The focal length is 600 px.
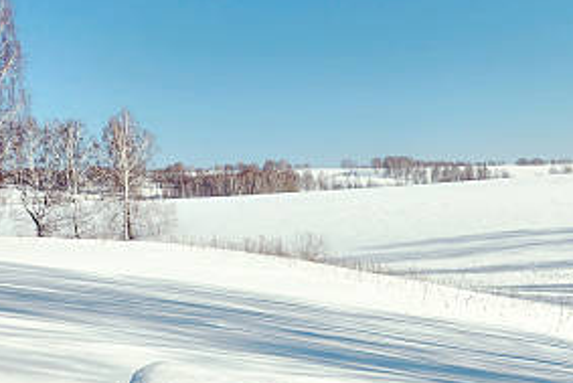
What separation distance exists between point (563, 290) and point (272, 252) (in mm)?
10807

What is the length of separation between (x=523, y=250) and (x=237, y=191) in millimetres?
53991

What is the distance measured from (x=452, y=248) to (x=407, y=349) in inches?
1076

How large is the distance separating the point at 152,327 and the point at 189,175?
2910 inches

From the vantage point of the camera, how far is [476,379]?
19.3ft

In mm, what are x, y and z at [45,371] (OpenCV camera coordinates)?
(-1730, 1340, 4658)

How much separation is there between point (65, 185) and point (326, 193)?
3357cm

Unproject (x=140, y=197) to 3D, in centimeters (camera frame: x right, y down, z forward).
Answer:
(-752, 44, 3369)

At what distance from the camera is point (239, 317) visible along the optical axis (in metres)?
7.78

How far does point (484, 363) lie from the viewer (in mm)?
6749

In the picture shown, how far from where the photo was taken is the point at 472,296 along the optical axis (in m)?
13.1

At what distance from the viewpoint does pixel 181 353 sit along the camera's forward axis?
553 centimetres

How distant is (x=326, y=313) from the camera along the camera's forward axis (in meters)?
8.92

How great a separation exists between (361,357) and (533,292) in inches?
612

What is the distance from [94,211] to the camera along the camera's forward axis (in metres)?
33.0

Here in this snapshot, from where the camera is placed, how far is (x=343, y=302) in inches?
399

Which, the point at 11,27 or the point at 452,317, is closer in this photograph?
the point at 452,317

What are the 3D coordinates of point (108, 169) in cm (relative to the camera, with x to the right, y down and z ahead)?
(-905, -104, 3342)

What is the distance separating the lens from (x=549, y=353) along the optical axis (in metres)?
7.90
